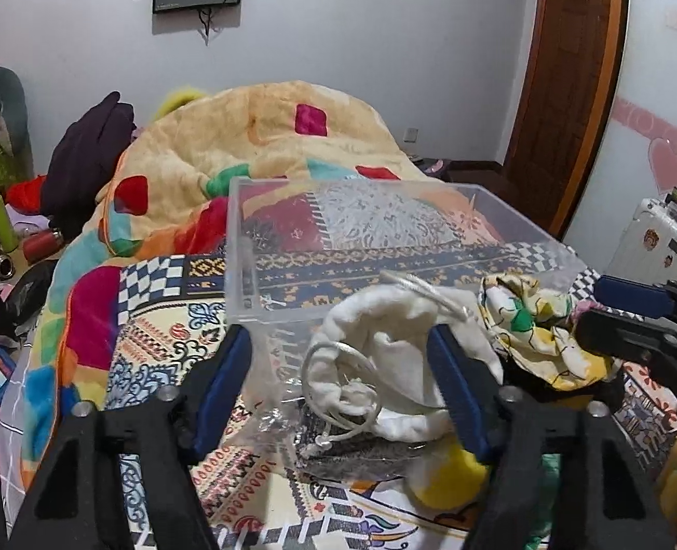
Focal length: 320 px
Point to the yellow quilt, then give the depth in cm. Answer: (257, 147), 64.1 centimeters
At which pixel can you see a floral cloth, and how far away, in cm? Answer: (532, 329), 12.0 centimeters
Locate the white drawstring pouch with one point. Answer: (392, 354)
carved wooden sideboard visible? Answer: No
